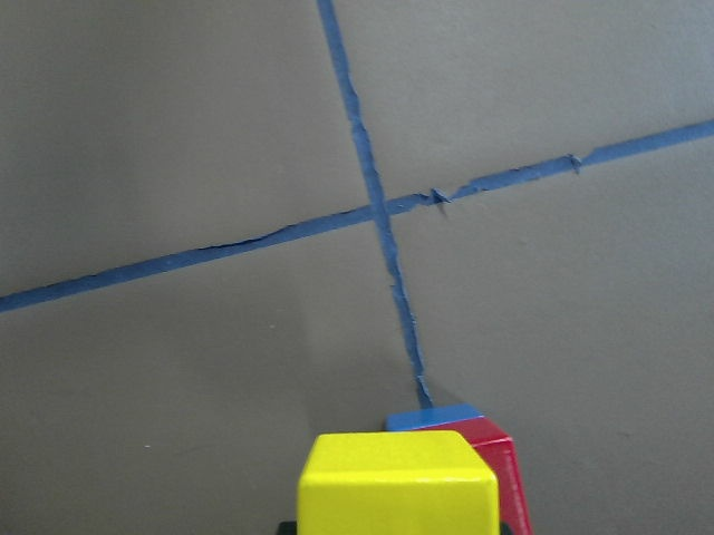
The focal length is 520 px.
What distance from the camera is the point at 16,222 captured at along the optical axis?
329 mm

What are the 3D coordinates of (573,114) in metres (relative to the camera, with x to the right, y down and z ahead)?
(0.137, -0.099, 0.327)

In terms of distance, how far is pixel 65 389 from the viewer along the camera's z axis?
1.036ft

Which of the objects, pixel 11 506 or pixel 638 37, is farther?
pixel 638 37

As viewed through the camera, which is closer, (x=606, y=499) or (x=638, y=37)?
(x=606, y=499)

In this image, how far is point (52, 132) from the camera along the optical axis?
33.5 centimetres

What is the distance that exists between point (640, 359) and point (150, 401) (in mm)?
295

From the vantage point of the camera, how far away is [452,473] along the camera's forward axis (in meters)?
0.138

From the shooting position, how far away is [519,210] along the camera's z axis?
1.052ft

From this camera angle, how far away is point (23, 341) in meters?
0.320

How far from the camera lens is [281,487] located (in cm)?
30.5

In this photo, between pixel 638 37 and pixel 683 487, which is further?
pixel 638 37

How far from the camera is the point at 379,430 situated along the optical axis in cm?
30.7

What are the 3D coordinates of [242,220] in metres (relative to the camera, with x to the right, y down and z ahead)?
(-0.072, -0.032, 0.325)

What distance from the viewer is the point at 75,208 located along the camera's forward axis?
32.9 cm

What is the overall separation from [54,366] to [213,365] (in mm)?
99

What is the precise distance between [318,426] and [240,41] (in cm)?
25.0

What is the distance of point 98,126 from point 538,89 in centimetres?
28.3

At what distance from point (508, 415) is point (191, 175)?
0.244m

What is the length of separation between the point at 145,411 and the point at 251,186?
152 mm

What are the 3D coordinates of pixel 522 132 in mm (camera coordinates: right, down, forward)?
(104, -87, 327)
